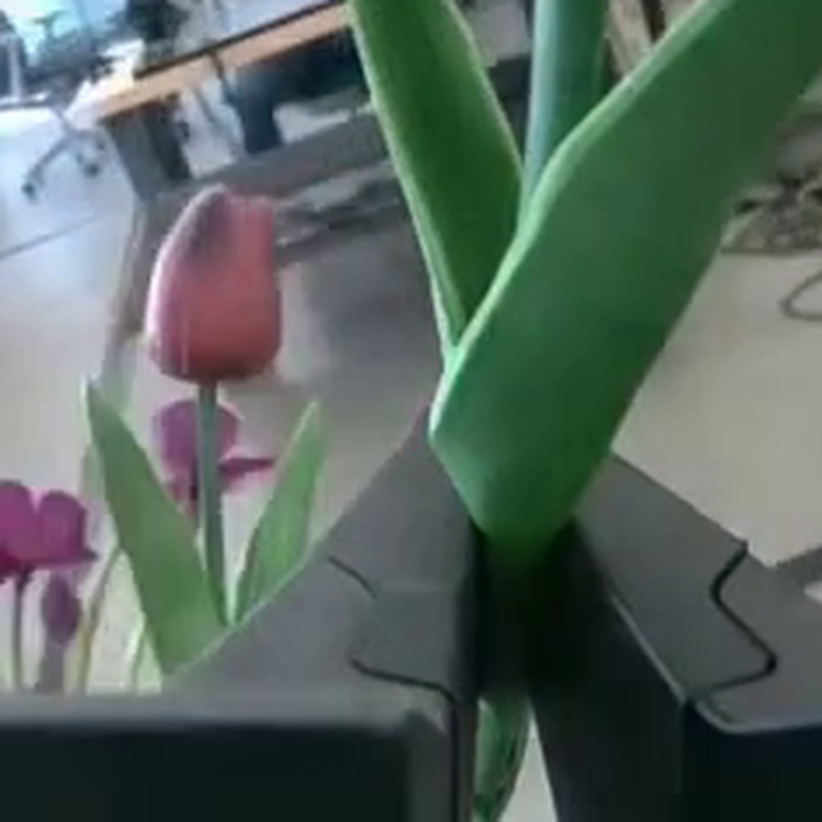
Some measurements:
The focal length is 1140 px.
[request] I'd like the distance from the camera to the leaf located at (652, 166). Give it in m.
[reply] 0.076 m
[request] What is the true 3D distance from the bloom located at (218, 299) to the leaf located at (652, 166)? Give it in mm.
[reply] 180 mm
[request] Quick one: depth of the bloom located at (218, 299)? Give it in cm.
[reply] 24.7 cm
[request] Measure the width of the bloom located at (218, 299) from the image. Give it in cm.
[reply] 2.8 cm
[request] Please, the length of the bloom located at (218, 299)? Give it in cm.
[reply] 4.4 cm
